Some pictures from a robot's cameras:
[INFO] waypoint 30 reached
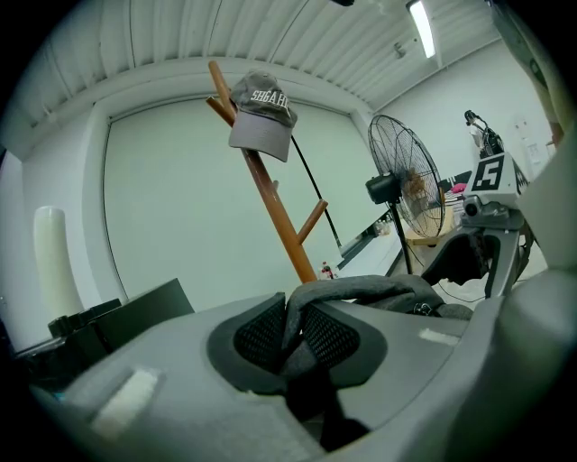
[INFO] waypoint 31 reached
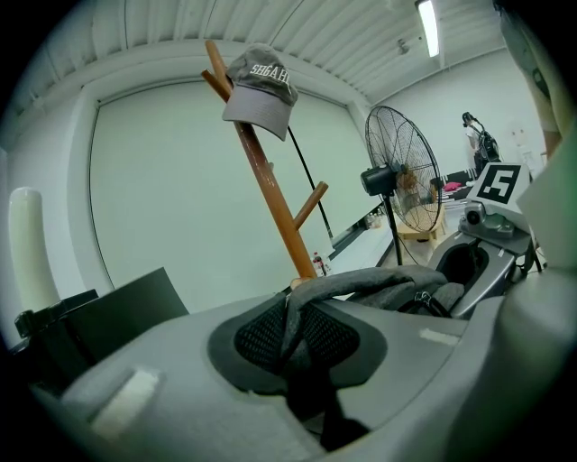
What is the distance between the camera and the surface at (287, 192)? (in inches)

44.2

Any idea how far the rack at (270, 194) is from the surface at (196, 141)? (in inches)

40.3

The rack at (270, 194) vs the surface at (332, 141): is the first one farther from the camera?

no

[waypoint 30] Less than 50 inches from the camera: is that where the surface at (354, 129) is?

no

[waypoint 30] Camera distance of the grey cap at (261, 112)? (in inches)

7.9

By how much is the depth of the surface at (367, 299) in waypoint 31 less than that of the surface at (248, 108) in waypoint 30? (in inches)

4.2

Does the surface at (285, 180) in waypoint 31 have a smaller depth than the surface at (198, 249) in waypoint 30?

no

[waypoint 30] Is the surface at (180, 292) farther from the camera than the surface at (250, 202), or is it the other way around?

surface at (250, 202)

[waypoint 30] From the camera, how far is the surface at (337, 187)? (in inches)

57.8

